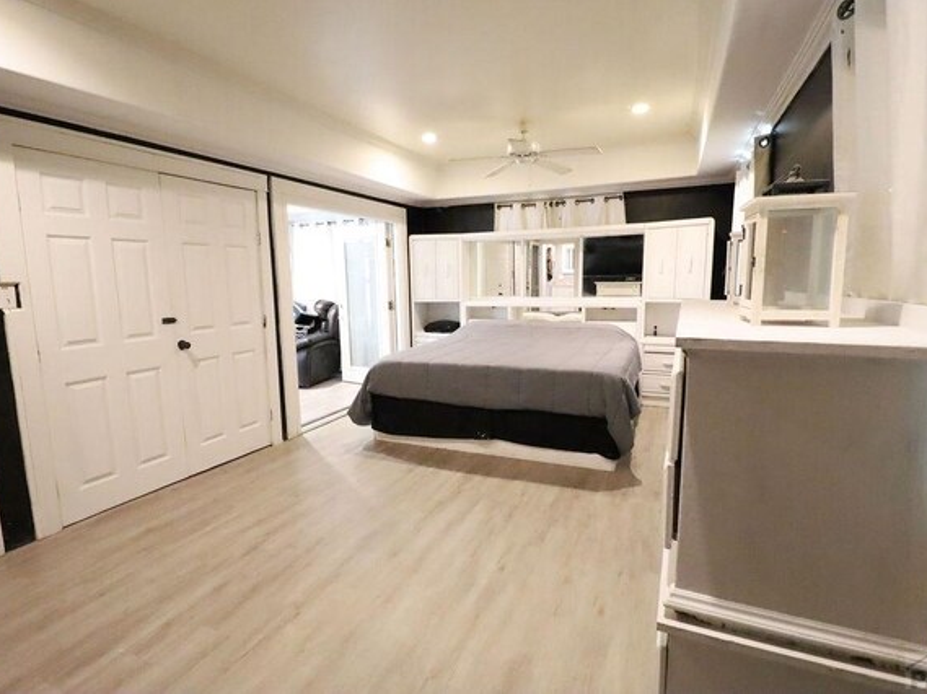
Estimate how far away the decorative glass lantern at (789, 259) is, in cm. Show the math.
Edge pixels: (798, 194), (798, 323)
Physical size ≈ 28.6 cm
Apparent size = 323 − 194 = 129 px
Focal length ≈ 470 px
Depth = focal length × physical size ÷ apparent size = 470 × 28.6 ÷ 129 = 104.2 cm
